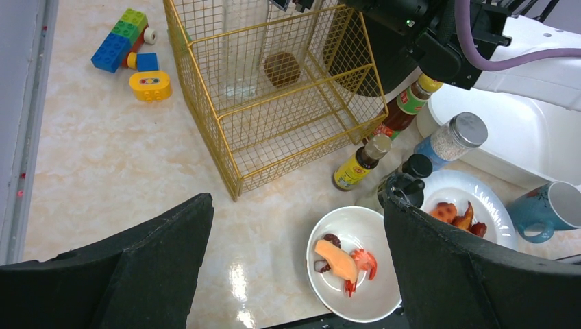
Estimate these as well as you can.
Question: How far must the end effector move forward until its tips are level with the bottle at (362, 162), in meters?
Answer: 0.199 meters

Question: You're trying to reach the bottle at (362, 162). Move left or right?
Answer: Right

